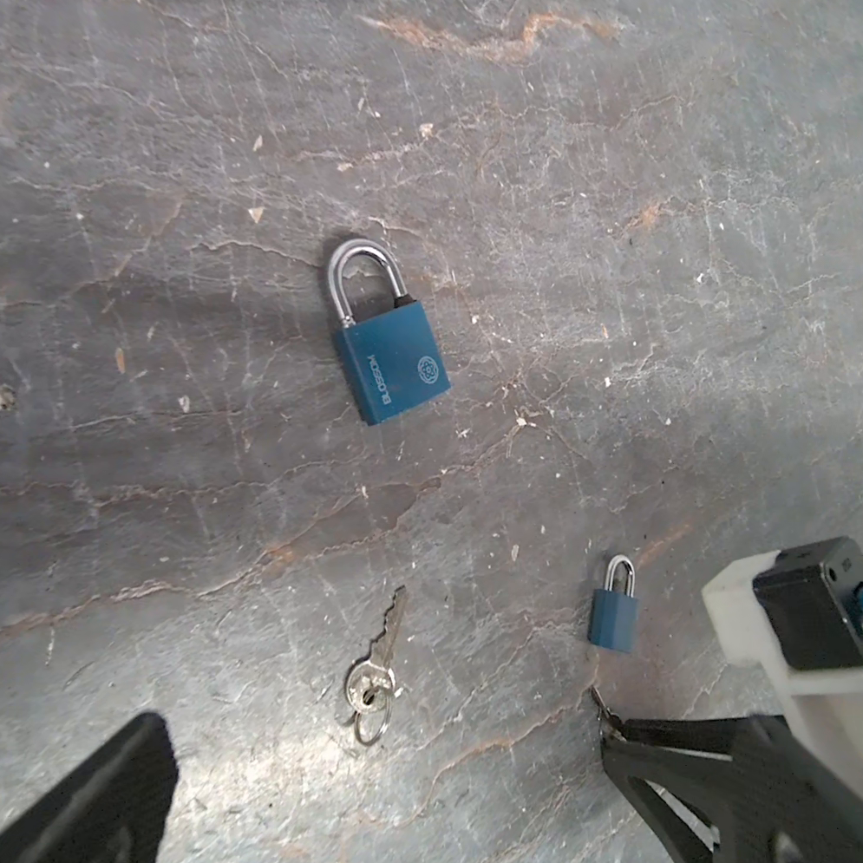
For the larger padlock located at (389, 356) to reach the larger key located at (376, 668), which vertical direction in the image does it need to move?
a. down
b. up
a. down
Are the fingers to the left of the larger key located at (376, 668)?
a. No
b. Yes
a. No
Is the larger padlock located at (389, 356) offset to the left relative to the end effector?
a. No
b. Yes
b. Yes
